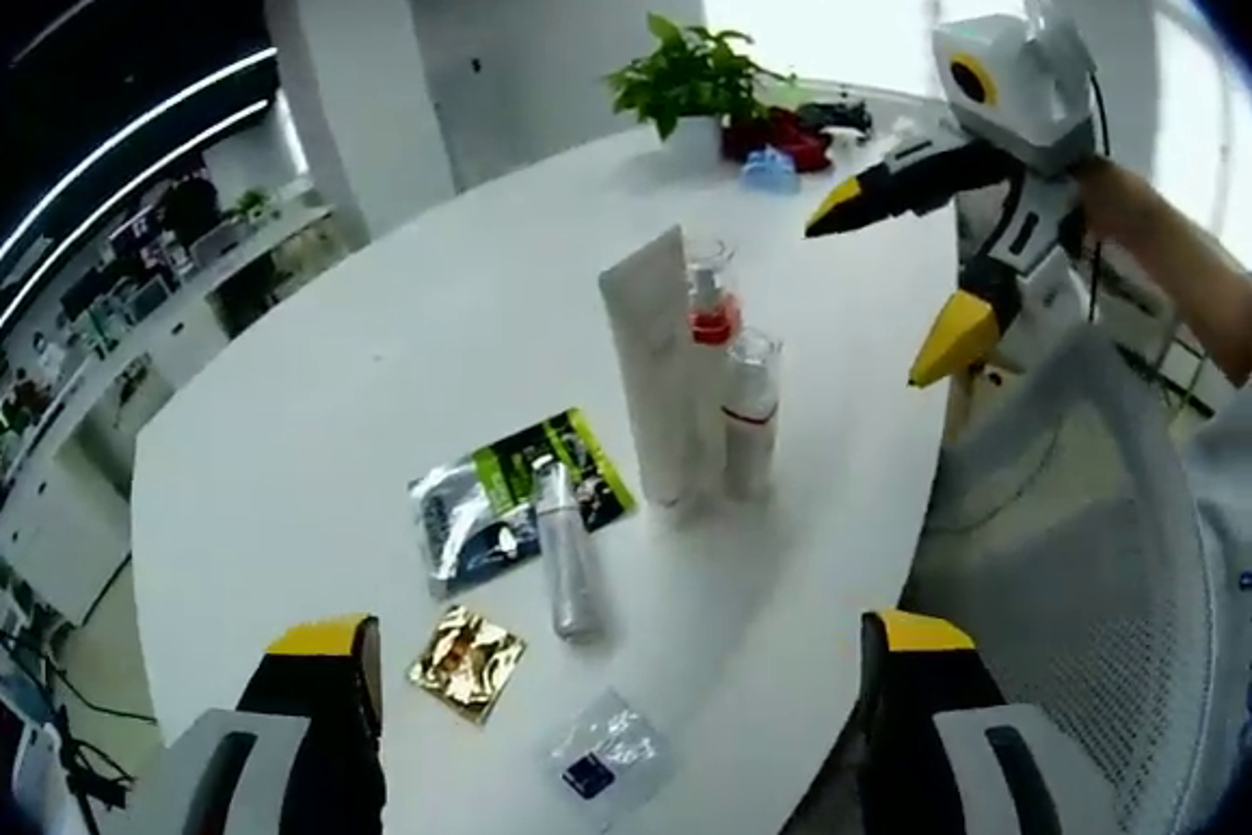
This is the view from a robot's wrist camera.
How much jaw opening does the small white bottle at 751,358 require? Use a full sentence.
Edge to edge, the small white bottle at 751,358 spans 3.1 cm.
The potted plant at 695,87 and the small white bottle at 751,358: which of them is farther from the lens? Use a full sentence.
Comparing the small white bottle at 751,358 and the potted plant at 695,87, the more distant object is the potted plant.
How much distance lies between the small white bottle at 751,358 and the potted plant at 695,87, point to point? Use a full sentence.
Going straight from the small white bottle at 751,358 to the potted plant at 695,87 covers 81.5 cm.
